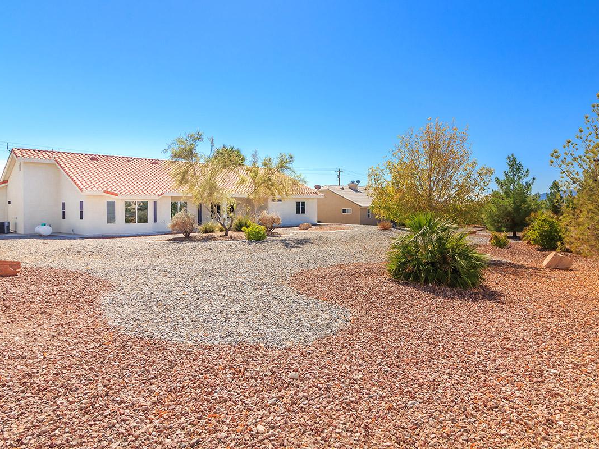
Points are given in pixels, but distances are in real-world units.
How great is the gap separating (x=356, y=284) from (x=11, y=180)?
27.6 meters

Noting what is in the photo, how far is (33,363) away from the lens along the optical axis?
14.6 ft

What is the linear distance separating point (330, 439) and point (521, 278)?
9.58 meters

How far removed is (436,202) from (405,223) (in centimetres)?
445

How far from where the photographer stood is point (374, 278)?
964cm

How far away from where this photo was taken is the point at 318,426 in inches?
135

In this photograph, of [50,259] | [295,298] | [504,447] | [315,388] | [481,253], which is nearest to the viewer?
[504,447]

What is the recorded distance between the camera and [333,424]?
11.4 feet

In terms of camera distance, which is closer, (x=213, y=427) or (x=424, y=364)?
(x=213, y=427)

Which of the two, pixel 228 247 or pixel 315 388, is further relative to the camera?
pixel 228 247

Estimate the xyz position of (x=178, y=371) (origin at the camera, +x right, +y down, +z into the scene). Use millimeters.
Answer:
(-1402, 1711, 4383)

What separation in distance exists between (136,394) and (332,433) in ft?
6.65

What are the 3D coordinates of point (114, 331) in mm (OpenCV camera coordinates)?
(-2774, 1610, 5641)

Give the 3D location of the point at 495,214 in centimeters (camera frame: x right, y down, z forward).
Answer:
(1155, -61, 2241)

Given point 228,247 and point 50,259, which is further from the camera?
point 228,247

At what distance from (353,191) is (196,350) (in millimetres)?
42945

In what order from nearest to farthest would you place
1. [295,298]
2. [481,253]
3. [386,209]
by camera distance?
[295,298], [481,253], [386,209]

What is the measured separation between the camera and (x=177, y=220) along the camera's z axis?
792 inches

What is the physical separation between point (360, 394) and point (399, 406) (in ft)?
1.35

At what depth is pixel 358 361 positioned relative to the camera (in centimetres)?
479

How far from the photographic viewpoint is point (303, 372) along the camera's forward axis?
14.6 feet

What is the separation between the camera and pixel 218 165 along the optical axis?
2207 centimetres

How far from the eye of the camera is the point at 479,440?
10.9ft
